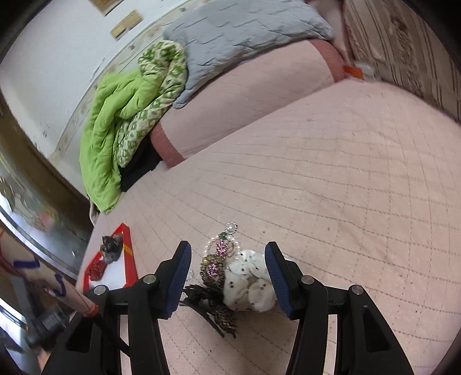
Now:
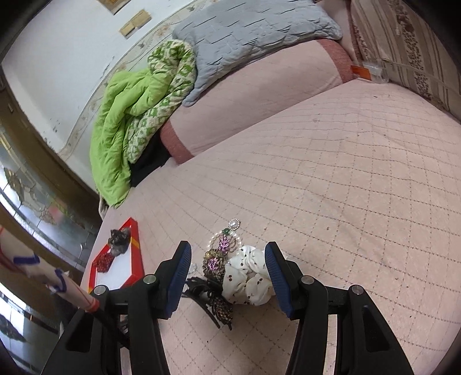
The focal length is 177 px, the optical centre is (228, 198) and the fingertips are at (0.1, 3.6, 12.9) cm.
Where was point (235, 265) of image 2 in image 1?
[235, 271]
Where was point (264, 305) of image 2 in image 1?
[269, 311]
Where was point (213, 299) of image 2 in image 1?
[214, 308]
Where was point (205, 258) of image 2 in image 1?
[202, 264]
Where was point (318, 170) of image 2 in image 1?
[315, 170]
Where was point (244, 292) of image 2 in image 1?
[247, 298]
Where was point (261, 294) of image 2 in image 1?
[266, 301]
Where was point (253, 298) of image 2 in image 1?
[257, 304]
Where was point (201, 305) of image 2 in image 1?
[201, 313]
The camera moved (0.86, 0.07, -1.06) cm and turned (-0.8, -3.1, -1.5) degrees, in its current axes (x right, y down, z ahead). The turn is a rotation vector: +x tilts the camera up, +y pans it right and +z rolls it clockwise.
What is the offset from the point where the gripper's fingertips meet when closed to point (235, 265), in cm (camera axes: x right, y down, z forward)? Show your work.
Match in image 1: (235, 271)
Lens distortion: small
With the camera's turn undone = (235, 271) rotated by (0.8, 3.1, 1.5) degrees = (243, 269)
Shift in x = 243 - 235 = 8 px, too small to triangulate
Estimated depth ≈ 20.8 cm
Right of the camera ≈ 0.9 cm
Down from the camera ≈ 8.3 cm
Offset = (right, down, depth) - fingertips = (0.9, 8.3, 20.8) - (0.1, 3.6, 12.9) = (0.8, 4.7, 7.9) cm
Is that point where the fingertips would close? no
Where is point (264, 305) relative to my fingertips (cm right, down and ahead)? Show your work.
Match in image 1: (269, 311)
Lens distortion: significant, but it mostly cancels in the depth
With the camera's turn undone = (269, 311) rotated by (0.8, 3.1, 1.5) degrees = (276, 310)
Shift in x = 276 - 264 = 12 px
Pixels from centre = 276 - 228 = 48 px
Depth = (focal length × move right - pixels from centre × move ahead) / shift = (177 × 0.86 - 48 × (-1.06)) / 12 = (152.22 - (-50.88)) / 12 = 203.1 / 12 = 16.9 cm
Right of the camera ≈ 4.1 cm
Down from the camera ≈ 11.9 cm
Offset = (right, down, depth) - fingertips = (4.1, 11.9, 16.9) - (0.1, 3.6, 12.9) = (4.0, 8.3, 4.0) cm
Is that point where the fingertips would close? no
